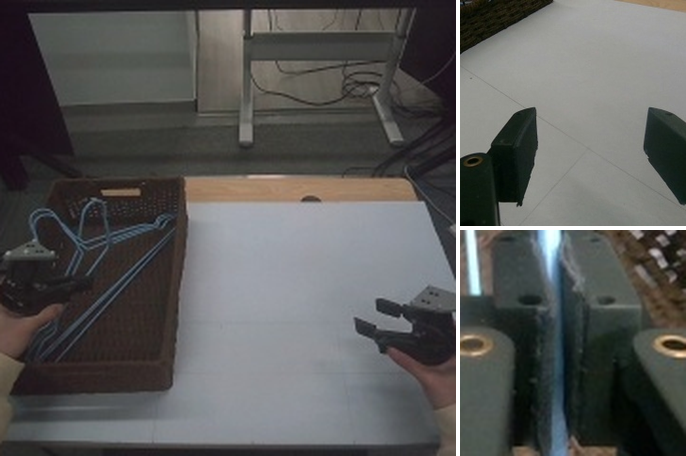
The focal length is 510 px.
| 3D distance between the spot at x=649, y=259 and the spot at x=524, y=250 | 6 in. |
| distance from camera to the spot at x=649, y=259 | 10 in. |
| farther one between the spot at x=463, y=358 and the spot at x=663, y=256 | The spot at x=663, y=256. |
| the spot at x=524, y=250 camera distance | 4 in. |
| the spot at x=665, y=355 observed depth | 3 in. |
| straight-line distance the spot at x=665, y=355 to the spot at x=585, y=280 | 1 in. |
